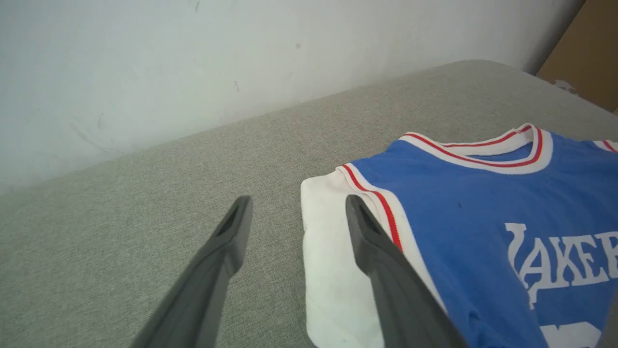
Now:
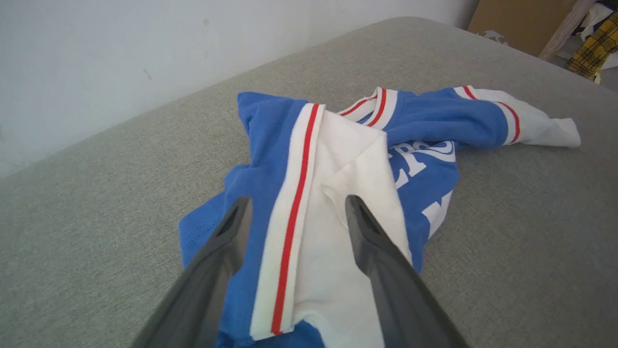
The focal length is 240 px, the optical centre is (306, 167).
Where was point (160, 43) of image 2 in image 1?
[253, 59]
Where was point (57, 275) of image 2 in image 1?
[168, 276]
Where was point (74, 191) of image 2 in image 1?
[181, 192]
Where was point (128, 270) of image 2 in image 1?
[242, 285]
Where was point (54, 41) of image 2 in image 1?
[165, 45]
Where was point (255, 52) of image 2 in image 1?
[333, 77]
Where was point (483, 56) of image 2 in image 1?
[574, 114]
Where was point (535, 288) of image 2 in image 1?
out of view
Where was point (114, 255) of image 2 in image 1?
hidden
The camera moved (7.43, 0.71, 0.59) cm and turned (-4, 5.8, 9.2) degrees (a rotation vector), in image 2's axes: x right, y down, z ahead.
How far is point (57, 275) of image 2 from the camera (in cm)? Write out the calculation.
Match in image 1: (168, 276)
Lens distortion: too large to triangulate
Depth ≈ 16.2 cm
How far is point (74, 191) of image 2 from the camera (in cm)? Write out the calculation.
Match in image 1: (181, 192)
Lens distortion: too large to triangulate
Depth ≈ 21.2 cm
